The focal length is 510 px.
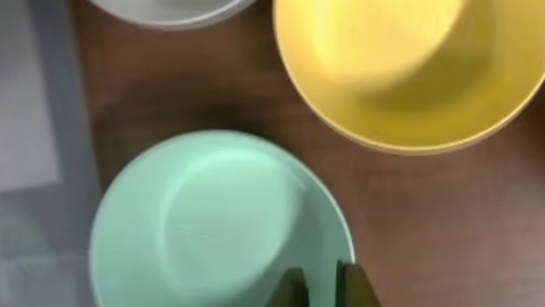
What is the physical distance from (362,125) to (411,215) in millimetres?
62

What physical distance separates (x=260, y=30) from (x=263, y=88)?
30 mm

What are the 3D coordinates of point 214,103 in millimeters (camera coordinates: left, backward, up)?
(30, -269, 27)

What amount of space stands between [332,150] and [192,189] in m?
0.077

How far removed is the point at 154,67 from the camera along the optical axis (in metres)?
0.272

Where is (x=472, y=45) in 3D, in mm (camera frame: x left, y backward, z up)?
(-99, -240, 53)

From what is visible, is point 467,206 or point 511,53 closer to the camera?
point 511,53

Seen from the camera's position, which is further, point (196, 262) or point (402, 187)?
point (196, 262)

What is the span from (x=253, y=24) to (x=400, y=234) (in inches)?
5.23

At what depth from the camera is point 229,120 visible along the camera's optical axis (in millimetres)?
268

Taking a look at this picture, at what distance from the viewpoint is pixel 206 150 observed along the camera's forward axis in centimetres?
26.2

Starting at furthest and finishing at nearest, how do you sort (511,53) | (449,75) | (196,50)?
(196,50)
(449,75)
(511,53)

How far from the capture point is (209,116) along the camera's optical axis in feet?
0.885

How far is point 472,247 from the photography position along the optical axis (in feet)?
0.834

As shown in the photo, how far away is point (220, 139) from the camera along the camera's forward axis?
24.6 centimetres

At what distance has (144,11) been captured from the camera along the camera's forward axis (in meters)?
0.251

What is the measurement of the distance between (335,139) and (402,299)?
90 mm

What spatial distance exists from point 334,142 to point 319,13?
0.218 ft

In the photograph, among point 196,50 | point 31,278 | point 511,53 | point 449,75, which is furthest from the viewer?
point 31,278

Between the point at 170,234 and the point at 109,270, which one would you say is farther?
the point at 170,234

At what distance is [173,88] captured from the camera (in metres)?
0.271

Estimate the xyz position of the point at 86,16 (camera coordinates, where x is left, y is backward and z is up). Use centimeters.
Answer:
(10.0, -27.5, 7.4)

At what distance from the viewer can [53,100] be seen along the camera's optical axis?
0.926 feet
